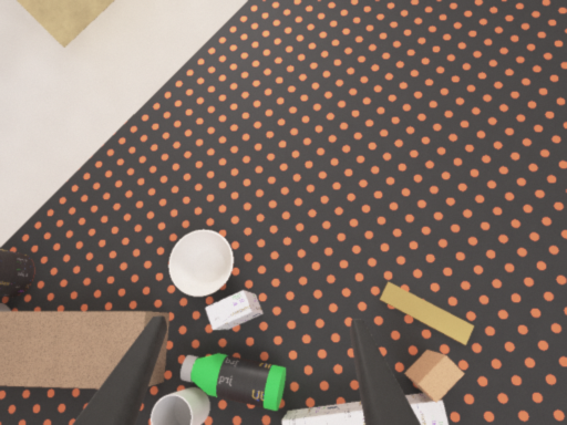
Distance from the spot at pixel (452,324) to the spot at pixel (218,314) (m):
0.286 meters
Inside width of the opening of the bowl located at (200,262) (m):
0.084 meters
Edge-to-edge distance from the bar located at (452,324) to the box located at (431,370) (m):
0.027 meters
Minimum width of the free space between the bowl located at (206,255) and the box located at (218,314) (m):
0.018 meters
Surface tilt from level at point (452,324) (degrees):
0°
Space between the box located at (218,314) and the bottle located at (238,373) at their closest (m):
0.030 meters
